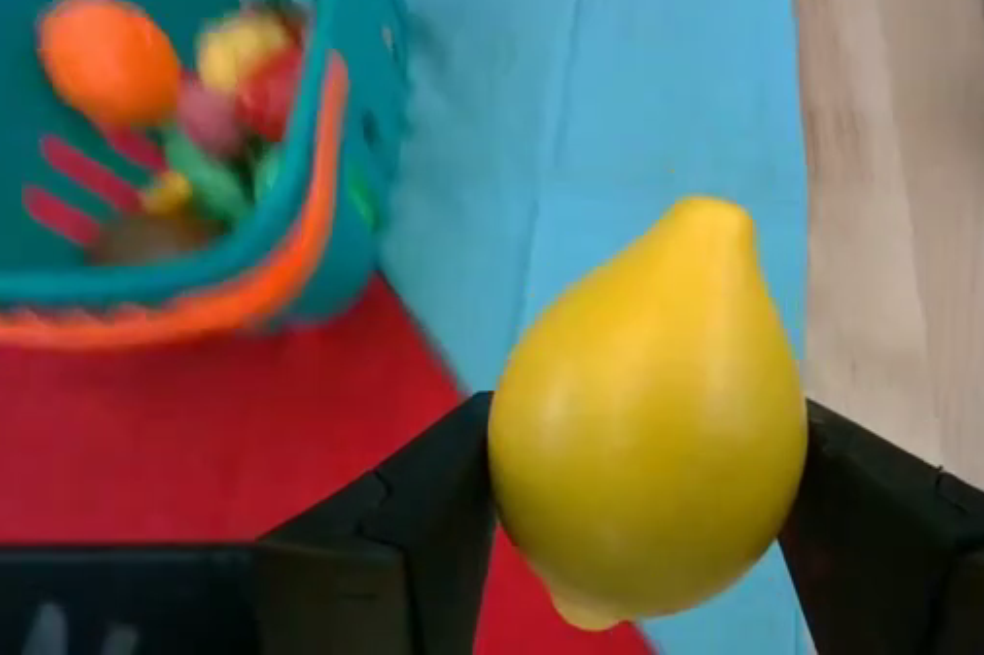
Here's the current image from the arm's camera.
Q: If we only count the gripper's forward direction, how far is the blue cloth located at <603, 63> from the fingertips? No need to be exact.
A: 24 centimetres
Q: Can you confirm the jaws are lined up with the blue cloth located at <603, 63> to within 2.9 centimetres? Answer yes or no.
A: no
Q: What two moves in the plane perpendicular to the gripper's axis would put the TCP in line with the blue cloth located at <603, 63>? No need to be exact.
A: right by 1 centimetre; up by 7 centimetres
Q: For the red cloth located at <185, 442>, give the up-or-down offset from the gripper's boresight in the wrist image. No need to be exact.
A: down by 9 centimetres
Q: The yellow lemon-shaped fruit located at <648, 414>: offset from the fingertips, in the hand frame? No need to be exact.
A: right by 0 centimetres; up by 2 centimetres; back by 3 centimetres
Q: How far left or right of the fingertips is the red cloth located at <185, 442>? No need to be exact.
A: left by 17 centimetres
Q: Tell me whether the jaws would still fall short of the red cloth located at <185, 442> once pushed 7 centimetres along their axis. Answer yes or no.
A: yes
